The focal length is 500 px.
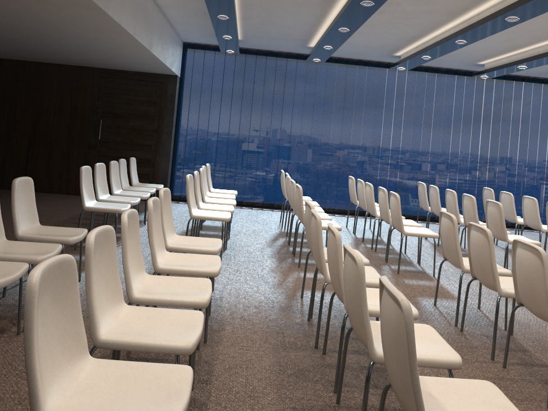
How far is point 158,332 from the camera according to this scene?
2.42 m

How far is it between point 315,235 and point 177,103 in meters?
6.82

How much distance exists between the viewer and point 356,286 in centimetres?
239

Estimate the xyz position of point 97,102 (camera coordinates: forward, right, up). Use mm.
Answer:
(9325, -3375, 1960)

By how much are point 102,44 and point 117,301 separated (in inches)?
194

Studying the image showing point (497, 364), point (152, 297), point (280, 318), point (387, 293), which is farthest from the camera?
point (280, 318)

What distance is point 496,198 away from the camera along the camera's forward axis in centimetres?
1020

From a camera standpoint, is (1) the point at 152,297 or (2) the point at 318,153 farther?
(2) the point at 318,153

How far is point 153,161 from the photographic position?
31.3 ft

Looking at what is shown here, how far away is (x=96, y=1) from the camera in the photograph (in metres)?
4.22

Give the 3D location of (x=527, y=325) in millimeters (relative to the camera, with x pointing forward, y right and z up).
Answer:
(4412, 2162, -1012)

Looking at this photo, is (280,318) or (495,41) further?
(495,41)

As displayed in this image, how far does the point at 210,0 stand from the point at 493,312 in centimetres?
435

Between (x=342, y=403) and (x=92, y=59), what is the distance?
23.3ft

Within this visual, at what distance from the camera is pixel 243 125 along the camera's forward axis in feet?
31.9

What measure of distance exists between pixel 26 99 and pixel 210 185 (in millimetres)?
4064

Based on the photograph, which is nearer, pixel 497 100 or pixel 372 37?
pixel 372 37

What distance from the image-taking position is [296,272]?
5446 millimetres

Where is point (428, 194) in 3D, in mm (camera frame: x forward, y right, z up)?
(10109, 3133, 225)

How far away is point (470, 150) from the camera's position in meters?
10.0

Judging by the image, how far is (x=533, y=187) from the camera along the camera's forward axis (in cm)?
1023

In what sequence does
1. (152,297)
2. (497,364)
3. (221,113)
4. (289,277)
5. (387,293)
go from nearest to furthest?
(387,293) < (152,297) < (497,364) < (289,277) < (221,113)

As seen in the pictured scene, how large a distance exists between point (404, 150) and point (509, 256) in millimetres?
3265
